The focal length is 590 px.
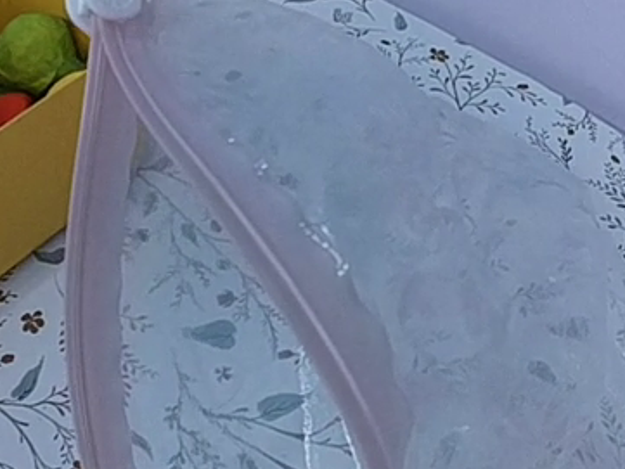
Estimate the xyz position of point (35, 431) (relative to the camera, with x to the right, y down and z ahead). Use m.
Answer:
(-0.165, 0.114, 0.310)

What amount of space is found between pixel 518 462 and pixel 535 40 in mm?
356

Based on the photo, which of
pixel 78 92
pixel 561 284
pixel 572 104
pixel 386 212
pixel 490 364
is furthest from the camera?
pixel 572 104

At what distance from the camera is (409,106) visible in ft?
1.509

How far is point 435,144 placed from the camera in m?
0.436

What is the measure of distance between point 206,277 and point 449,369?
0.531ft

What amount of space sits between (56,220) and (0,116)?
0.337 feet

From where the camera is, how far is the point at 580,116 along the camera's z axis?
45.9 cm

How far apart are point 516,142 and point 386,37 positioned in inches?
6.30

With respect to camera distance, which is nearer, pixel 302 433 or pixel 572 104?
pixel 302 433

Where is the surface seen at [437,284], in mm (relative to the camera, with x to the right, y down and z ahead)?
(79, 32, 369)

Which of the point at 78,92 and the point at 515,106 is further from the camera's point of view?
the point at 515,106

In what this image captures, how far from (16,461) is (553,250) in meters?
0.368

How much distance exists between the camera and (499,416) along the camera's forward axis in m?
0.320

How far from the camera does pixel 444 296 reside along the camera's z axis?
0.364 meters

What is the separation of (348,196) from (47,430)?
249mm

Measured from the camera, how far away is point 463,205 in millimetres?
402

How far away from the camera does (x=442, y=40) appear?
0.510m

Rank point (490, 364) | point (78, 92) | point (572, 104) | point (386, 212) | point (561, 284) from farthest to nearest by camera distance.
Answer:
point (572, 104), point (386, 212), point (561, 284), point (490, 364), point (78, 92)

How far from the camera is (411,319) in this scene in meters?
0.358

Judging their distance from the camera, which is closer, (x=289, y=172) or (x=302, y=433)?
(x=302, y=433)

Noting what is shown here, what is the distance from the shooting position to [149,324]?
0.359 meters

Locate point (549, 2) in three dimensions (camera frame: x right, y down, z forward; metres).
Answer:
(0.195, -0.196, 0.440)
